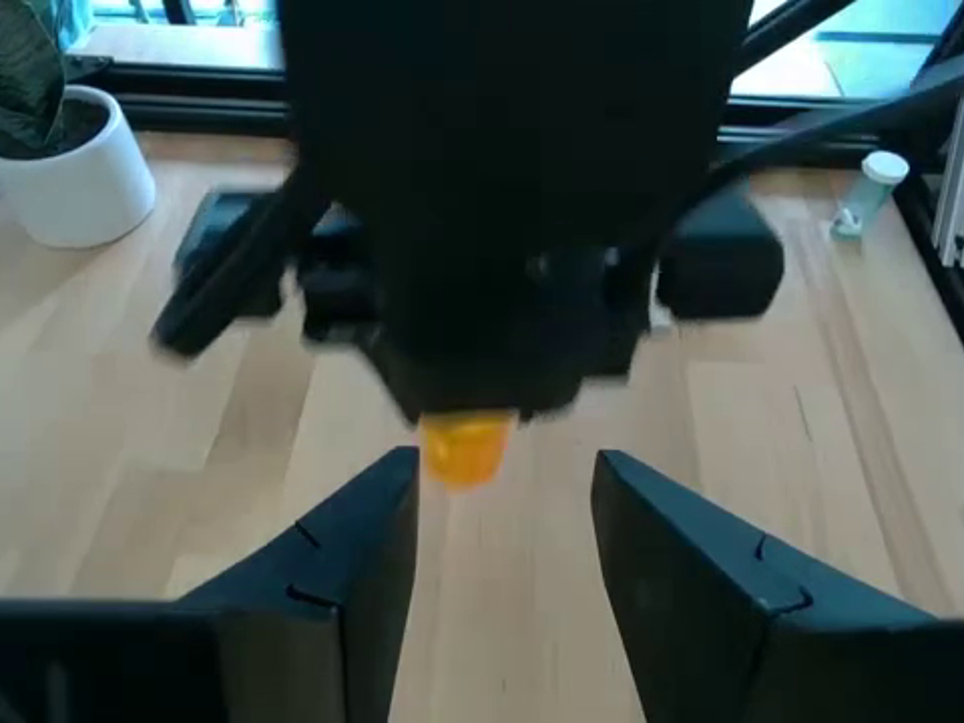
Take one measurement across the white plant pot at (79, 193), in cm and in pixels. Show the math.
Actual size ≈ 9.7 cm
Edge pixels: (6, 201), (136, 142)
Apparent size = √((136 - 6)² + (201 - 142)²) = 143 px
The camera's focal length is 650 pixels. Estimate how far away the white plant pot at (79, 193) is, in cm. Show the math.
Distance from the camera = focal length · actual size / apparent size = 650 · 9.7 / 143 = 44.1 cm
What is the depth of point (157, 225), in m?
0.50
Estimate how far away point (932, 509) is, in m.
0.36
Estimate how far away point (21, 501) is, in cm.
36.4
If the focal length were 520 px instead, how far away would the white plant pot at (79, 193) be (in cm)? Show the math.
Distance from the camera = focal length · actual size / apparent size = 520 · 9.7 / 143 = 35.3 cm
